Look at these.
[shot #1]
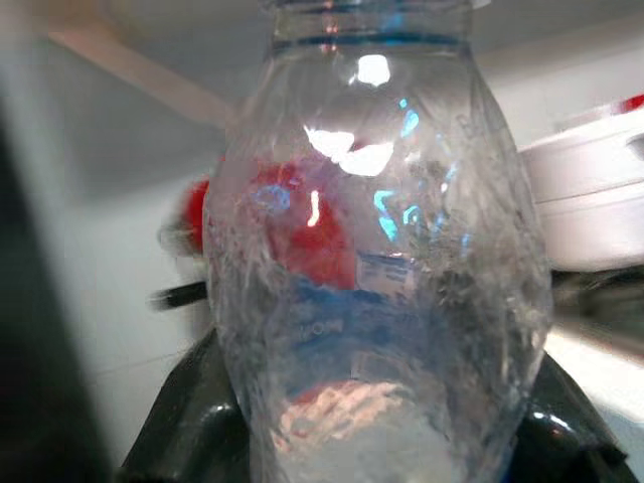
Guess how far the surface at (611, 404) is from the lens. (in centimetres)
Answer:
28.8
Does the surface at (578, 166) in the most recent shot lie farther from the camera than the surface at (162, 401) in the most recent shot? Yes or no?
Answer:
Yes.
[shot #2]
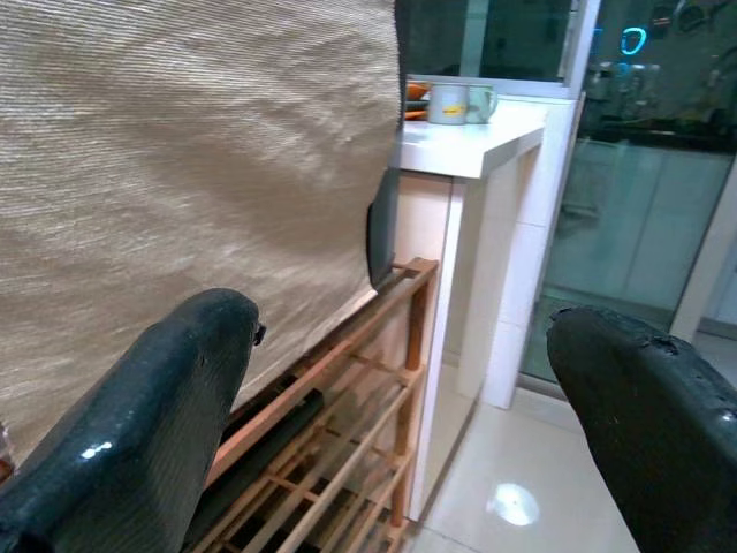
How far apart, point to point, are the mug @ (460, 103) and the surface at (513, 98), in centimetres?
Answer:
14.3
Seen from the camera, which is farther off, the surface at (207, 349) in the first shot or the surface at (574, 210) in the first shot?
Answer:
surface at (574, 210) in the first shot
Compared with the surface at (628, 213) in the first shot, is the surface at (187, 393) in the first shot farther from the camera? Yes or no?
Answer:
No.
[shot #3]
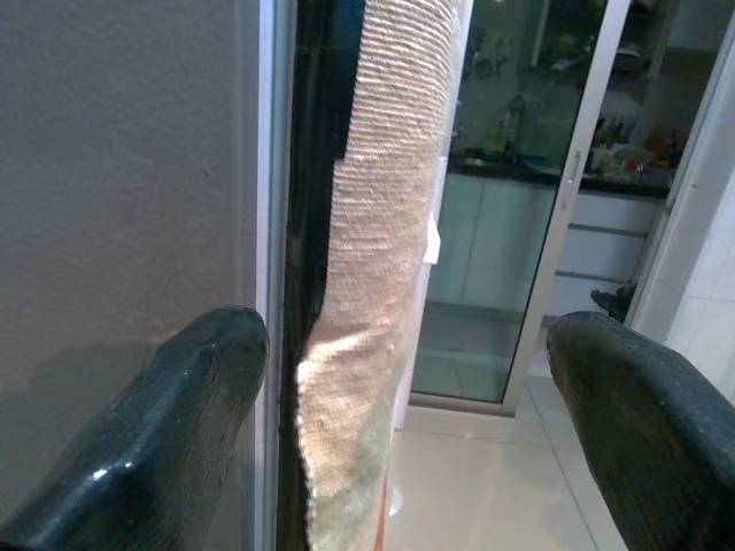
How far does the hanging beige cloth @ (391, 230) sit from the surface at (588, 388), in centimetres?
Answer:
5.9
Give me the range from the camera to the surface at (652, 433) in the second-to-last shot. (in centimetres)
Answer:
7.1
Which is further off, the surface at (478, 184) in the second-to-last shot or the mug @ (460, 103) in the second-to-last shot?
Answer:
mug @ (460, 103) in the second-to-last shot
